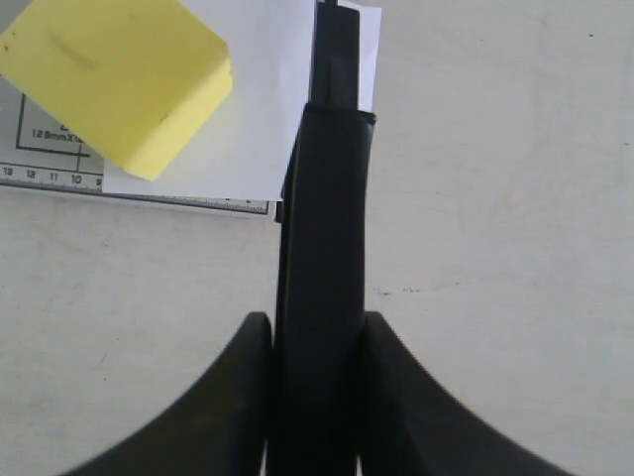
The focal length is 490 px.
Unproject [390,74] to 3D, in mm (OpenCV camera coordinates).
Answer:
(46, -80, 289)

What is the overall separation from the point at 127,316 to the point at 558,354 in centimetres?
25.2

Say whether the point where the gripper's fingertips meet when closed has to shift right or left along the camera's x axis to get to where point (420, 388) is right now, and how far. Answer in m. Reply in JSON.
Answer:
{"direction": "right", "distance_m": 0.017}

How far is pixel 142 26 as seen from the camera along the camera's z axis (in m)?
0.18

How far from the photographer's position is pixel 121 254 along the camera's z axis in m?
0.27

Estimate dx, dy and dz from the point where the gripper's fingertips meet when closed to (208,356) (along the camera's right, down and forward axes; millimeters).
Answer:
(-58, 47, 155)

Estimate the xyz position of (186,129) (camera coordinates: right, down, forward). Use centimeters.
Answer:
(-5.5, -3.5, 21.4)

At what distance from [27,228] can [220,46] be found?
0.16m

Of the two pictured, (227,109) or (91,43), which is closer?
(91,43)

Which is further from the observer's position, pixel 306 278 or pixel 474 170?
pixel 474 170

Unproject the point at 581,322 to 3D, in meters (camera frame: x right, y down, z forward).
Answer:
(0.163, 0.068, 0.299)

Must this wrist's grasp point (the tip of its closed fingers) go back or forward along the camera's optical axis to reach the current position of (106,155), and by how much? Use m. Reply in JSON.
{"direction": "forward", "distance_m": 0.058}

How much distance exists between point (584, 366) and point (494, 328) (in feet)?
0.20

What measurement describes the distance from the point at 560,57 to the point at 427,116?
0.298 ft

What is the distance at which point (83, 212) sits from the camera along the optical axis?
0.27 m

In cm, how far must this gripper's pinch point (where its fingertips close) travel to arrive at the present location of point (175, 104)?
10.8

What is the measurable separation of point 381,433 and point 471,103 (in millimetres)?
258

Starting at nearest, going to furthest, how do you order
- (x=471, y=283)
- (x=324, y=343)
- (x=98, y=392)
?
(x=324, y=343) < (x=98, y=392) < (x=471, y=283)

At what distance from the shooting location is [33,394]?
266 millimetres

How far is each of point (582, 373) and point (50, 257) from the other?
0.32 m

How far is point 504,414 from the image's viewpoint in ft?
0.96

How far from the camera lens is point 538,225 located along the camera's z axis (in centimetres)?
29.7

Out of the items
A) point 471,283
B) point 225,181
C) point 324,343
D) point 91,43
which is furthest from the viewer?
point 471,283

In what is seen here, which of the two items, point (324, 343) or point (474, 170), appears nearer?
point (324, 343)

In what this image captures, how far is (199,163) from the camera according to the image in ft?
0.78

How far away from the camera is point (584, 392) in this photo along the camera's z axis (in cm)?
29.8

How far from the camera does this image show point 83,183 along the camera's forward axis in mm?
233
